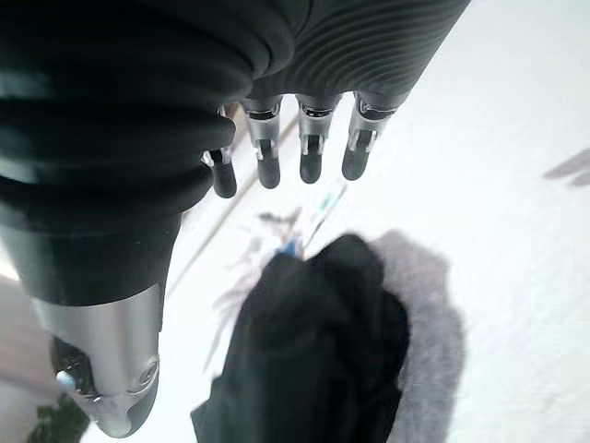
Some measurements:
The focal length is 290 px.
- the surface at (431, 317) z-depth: 26.5 cm.
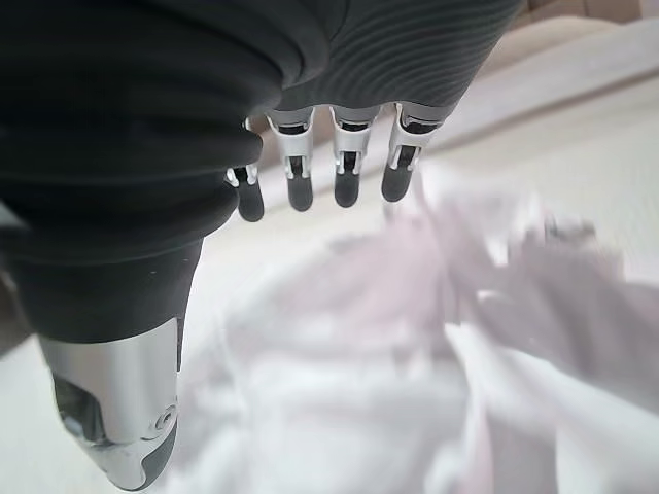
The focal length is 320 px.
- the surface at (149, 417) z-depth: 8.1 cm.
